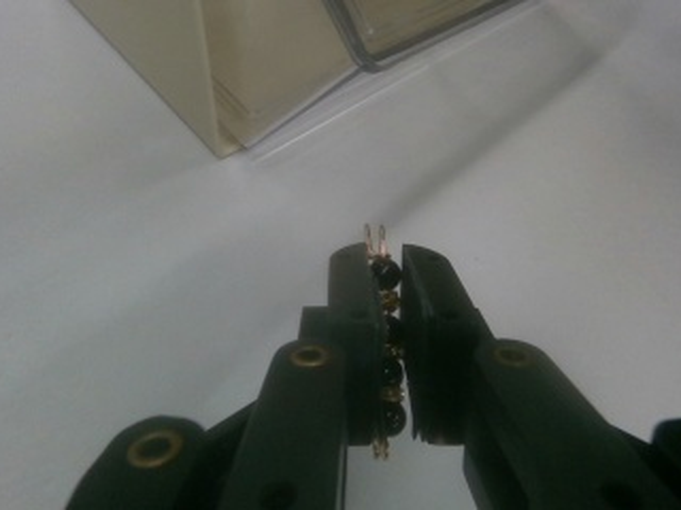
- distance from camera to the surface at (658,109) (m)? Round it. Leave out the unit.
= 0.28
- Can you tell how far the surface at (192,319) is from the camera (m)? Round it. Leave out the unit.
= 0.15
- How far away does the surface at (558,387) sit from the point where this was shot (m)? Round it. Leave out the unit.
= 0.06
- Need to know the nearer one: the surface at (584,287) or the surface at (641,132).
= surface at (584,287)
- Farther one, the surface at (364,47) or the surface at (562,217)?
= surface at (562,217)
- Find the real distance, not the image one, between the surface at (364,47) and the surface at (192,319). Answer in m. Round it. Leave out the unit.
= 0.10
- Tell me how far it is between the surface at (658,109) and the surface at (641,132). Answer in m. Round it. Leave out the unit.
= 0.03
